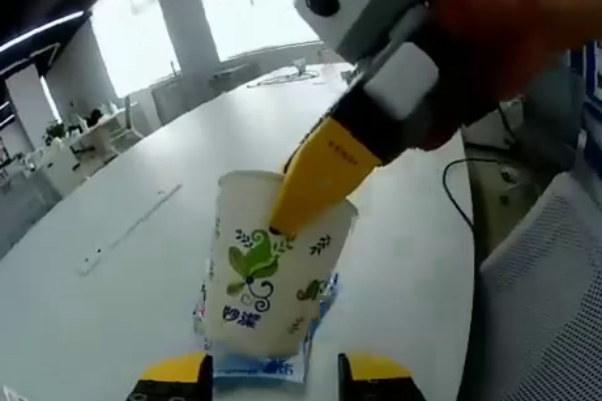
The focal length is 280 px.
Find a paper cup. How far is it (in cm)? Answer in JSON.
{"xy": [265, 277], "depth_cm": 11.4}
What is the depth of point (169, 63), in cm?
287.7
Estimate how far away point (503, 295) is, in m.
0.212
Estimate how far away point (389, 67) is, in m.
0.089
